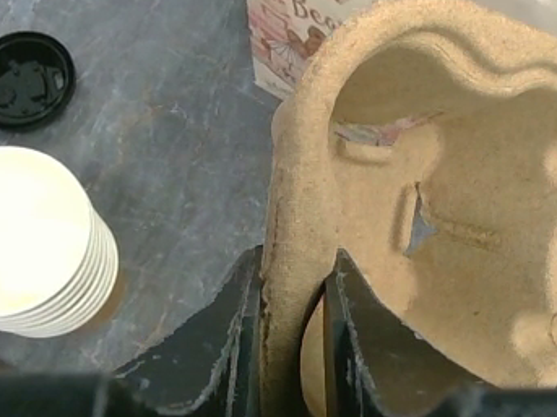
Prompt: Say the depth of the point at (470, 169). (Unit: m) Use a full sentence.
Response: The estimated depth of the point at (470, 169) from the camera is 0.177m.

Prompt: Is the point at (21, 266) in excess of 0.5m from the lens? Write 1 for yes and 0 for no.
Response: 0

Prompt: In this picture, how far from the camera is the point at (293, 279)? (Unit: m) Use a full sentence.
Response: Relative to the camera, the point at (293, 279) sits at a depth of 0.117m.

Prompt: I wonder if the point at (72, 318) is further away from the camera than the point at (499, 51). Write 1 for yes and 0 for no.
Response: 1

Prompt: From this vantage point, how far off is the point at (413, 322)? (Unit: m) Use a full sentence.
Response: Looking through the camera, the point at (413, 322) is about 0.188m away.

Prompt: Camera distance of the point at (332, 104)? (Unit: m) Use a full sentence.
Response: The estimated depth of the point at (332, 104) from the camera is 0.115m.

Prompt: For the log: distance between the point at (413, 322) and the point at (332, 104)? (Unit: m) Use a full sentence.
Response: The direct distance between the point at (413, 322) and the point at (332, 104) works out to 0.095m.

